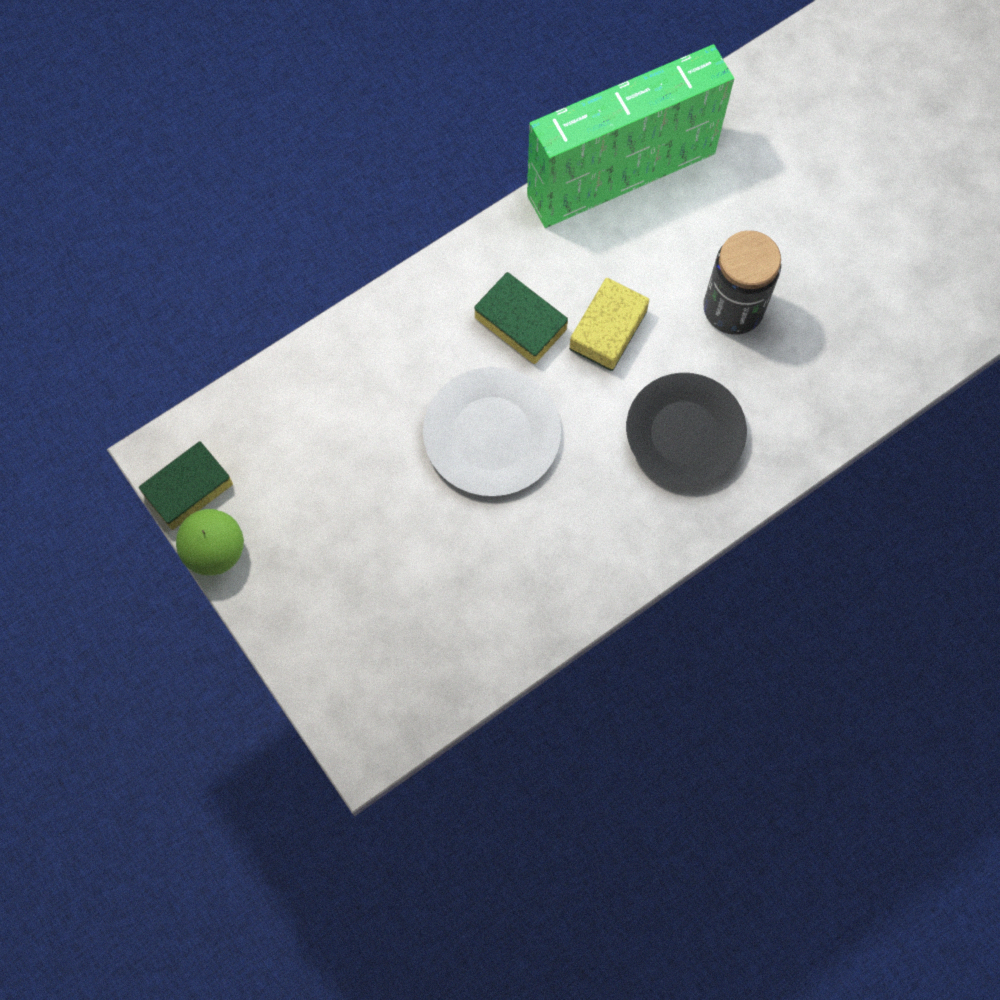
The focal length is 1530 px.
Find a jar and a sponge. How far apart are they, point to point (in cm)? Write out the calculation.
Jar: at (742, 282), depth: about 189.9 cm
Sponge: at (521, 317), depth: about 200.9 cm
Gap in the image plane: about 27.4 cm
Depth gap = 200.9 - 189.9 = 11.0 cm
Total distance = sqrt(gap in the image plane^2 + depth gap^2) = sqrt(27.4^2 + 11.0^2) = 29.5 cm
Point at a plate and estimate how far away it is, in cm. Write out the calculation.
Position in the image: (492, 431)
Opposite edges: (423, 431), (560, 431)
Size in pixels = 560 - 423 = 137 px
True size: about 17.7 cm
Depth = focal length * true size / size in pixels = 1530 * 17.7 / 137 = 197.7 cm
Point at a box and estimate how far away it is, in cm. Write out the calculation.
Position in the image: (627, 136)
Opposite edges: (528, 179), (730, 91)
Size in pixels = sqrt((730 - 528)^2 + (179 - 91)^2) = 220 px
True size: about 28.2 cm
Depth = focal length * true size / size in pixels = 1530 * 28.2 / 220 = 196.1 cm
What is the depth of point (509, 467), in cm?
197.4
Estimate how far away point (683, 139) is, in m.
2.04
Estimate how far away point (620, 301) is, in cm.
201.0
